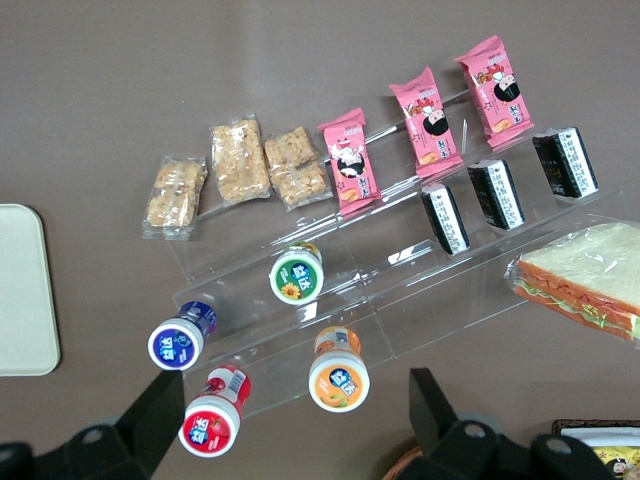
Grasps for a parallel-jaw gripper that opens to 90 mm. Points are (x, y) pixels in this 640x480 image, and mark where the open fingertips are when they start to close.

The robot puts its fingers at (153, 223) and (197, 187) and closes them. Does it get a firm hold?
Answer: No

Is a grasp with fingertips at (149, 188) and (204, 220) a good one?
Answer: Yes

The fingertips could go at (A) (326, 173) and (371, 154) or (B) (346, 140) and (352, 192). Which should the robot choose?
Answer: A

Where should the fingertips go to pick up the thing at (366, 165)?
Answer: [[325, 176], [374, 157]]

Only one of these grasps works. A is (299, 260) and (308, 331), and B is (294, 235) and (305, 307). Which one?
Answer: B

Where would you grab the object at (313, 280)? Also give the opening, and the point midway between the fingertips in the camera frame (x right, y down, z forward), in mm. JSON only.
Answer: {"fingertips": [[266, 261], [331, 283]], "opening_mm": 75, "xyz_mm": [-28, 35, 427]}

